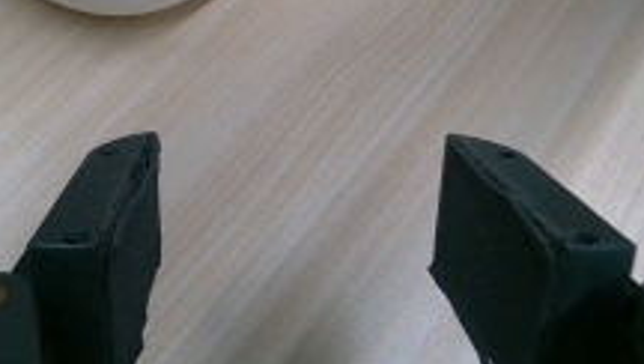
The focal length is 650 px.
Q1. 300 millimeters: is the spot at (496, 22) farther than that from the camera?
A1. Nope

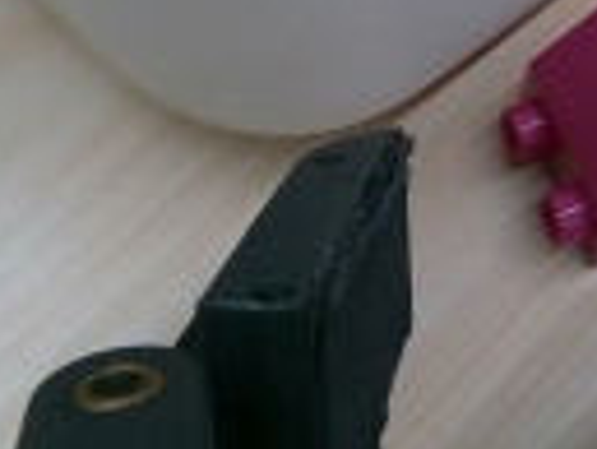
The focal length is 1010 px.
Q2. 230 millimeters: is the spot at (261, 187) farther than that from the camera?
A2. Nope

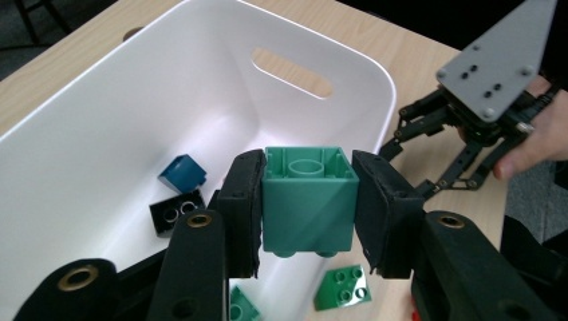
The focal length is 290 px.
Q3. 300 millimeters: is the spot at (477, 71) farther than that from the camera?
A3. Nope

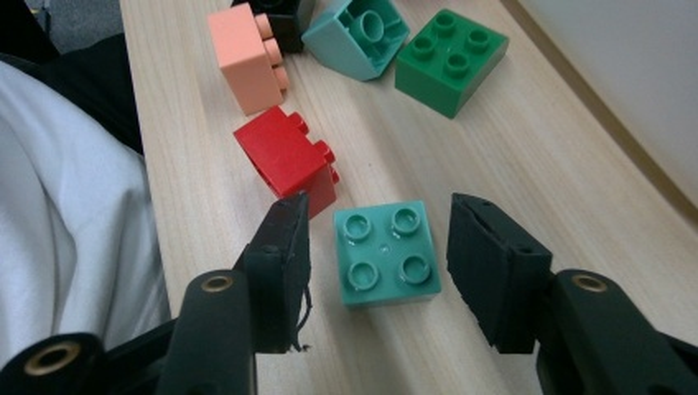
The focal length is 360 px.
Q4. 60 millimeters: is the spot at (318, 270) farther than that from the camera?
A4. Yep

